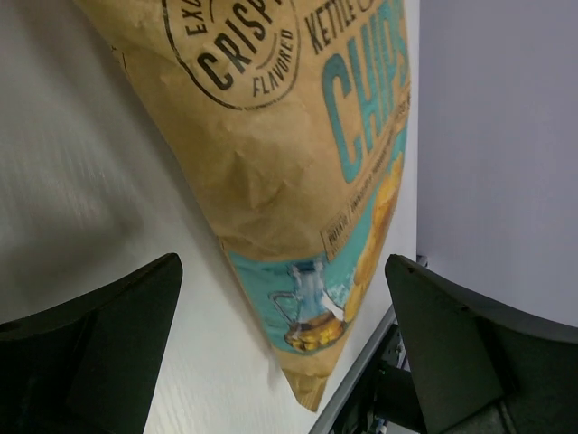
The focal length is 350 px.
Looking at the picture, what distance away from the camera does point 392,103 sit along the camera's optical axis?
0.631 feet

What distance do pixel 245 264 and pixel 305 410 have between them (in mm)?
202

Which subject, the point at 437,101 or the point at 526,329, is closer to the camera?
the point at 526,329

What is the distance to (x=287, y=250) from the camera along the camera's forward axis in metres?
0.150

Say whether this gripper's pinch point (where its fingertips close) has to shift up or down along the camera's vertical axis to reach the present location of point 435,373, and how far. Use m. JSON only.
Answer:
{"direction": "down", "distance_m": 0.026}

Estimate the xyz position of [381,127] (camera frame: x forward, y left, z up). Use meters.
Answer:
(0.182, -0.047, 0.048)

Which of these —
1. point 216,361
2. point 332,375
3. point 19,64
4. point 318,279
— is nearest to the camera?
point 19,64

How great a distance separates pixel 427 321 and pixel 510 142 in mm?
547

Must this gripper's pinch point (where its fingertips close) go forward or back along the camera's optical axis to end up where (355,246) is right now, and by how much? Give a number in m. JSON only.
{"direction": "forward", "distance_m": 0.036}

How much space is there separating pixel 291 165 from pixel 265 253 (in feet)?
0.149

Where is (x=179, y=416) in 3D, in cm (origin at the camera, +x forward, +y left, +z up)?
(18.2, 5.8, -10.2)

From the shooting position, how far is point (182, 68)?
0.090 meters

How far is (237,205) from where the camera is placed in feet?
0.432

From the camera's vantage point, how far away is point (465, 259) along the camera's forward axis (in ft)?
2.086

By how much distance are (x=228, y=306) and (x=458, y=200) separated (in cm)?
52.6

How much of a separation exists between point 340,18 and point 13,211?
13.2cm

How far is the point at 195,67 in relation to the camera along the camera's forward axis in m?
0.091

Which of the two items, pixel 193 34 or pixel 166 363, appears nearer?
pixel 193 34

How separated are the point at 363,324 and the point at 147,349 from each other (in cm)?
33.2

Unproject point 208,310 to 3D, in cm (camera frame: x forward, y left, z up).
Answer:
(19.3, 4.5, -5.0)

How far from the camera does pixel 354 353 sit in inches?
15.42

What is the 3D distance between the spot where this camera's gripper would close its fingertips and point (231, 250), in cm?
2.9

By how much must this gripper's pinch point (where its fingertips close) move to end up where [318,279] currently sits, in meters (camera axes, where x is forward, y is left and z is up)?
(0.018, -0.015, -0.009)

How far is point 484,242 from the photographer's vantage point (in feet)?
1.997

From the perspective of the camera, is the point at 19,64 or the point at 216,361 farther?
the point at 216,361

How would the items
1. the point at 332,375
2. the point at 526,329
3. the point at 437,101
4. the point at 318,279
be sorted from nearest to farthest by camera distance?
the point at 526,329 → the point at 318,279 → the point at 332,375 → the point at 437,101

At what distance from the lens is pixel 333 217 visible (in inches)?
6.02
